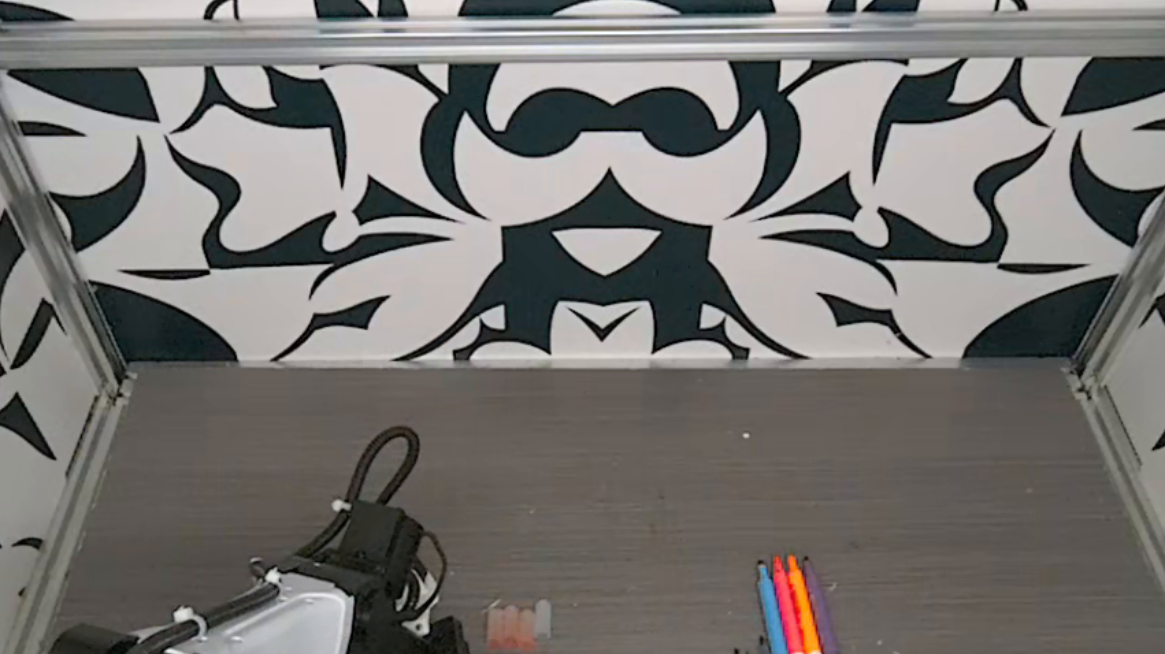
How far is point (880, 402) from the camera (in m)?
1.251
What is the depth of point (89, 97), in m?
1.022
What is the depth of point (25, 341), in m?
1.107
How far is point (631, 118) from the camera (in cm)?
104.2
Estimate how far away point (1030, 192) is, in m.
1.109
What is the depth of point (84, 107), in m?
1.015
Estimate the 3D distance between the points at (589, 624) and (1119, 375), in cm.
73.5
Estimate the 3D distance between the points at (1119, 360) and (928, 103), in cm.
43.5
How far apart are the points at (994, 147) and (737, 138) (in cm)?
26.3
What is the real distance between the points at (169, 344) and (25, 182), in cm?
25.5
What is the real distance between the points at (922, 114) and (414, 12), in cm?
50.4
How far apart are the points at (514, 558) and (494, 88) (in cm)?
46.5
